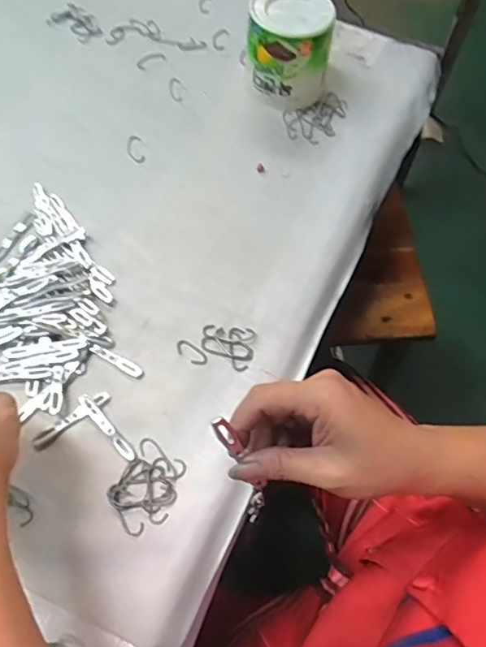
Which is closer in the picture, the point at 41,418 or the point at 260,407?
the point at 260,407

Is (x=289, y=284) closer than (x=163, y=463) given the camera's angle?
No

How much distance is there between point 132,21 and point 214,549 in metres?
0.650

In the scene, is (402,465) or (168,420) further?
(168,420)

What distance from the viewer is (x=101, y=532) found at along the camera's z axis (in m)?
0.406

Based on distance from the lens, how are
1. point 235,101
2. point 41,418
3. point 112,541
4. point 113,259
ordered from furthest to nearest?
point 235,101
point 113,259
point 41,418
point 112,541

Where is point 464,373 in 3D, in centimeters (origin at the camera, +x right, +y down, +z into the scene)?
(63.0, 14.3, 149.4)

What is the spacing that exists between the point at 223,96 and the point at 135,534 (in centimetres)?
50.0

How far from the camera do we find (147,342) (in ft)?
1.605

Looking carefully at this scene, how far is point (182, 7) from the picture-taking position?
73.3cm

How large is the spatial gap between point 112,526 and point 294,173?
1.330 ft

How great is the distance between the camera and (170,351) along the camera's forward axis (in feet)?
1.594

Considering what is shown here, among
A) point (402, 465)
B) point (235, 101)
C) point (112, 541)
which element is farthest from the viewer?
point (235, 101)

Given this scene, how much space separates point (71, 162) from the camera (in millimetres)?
593

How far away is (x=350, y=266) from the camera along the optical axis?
21.58 inches

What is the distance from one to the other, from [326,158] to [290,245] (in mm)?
127

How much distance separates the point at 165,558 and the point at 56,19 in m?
0.671

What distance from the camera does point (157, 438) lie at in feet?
1.459

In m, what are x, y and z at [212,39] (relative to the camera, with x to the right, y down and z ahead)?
(-0.038, -0.363, 0.702)

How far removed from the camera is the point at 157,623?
1.246 feet

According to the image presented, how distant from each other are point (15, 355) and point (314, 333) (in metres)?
0.269

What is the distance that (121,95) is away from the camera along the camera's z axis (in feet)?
2.135

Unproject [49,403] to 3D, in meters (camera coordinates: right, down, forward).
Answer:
(-0.161, 0.067, 0.450)
